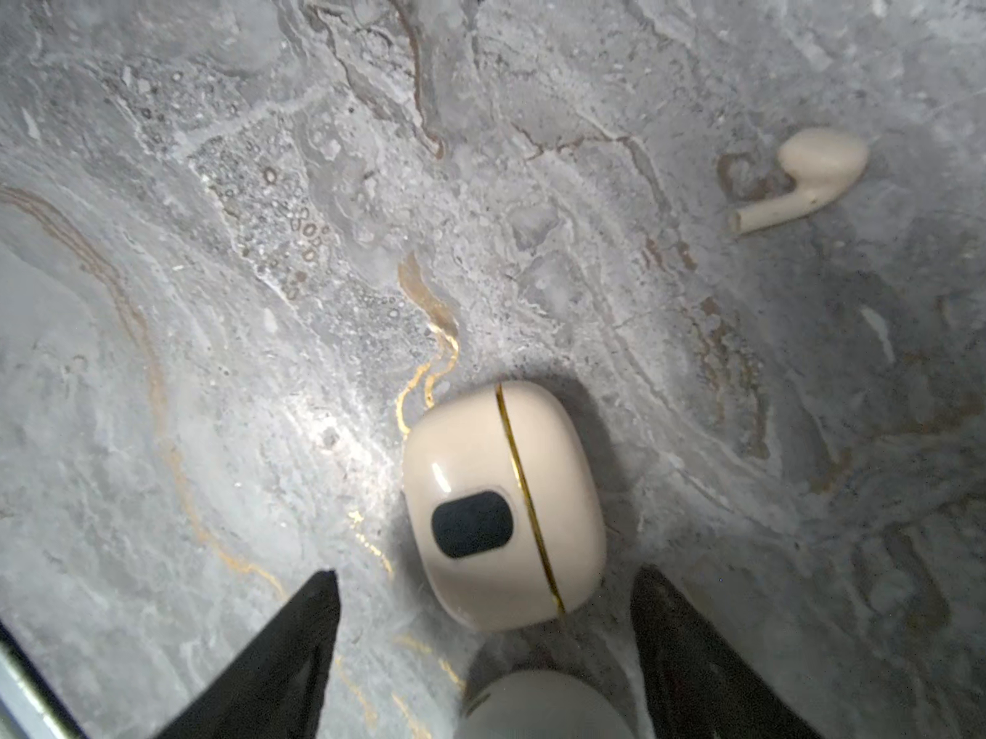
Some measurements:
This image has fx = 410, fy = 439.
> Say the cream earbud located at (810, 178) is blown leftward. Does it drift toward the middle or the edge of the image?
The middle
> Would a rule saying the gripper must be to the right of the cream earbud located at (810, 178), in the camera's view, be satisfied?
No
